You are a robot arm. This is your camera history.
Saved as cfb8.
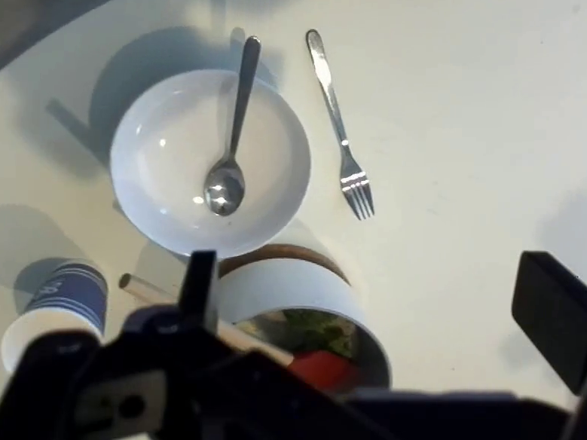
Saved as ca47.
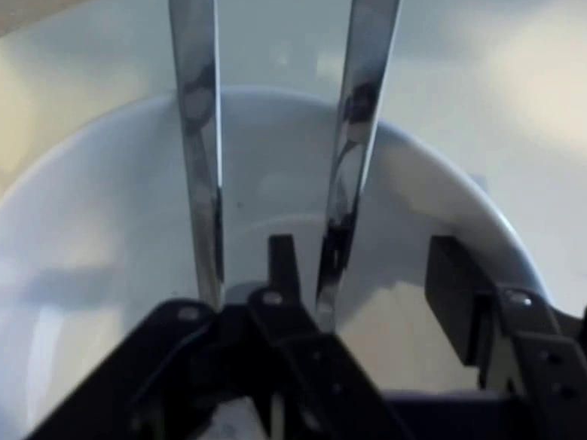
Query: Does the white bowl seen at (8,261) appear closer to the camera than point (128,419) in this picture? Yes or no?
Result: no
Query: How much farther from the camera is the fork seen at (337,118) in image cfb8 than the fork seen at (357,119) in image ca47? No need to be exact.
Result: 39 cm
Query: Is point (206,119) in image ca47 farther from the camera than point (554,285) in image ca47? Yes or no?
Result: no
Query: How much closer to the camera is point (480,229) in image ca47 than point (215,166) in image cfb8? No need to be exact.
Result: 36 cm
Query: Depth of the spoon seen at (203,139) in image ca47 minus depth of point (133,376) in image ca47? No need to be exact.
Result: 5 cm
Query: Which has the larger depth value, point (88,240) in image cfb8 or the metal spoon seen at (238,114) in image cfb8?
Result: point (88,240) in image cfb8
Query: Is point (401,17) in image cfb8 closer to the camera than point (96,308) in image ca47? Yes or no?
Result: no
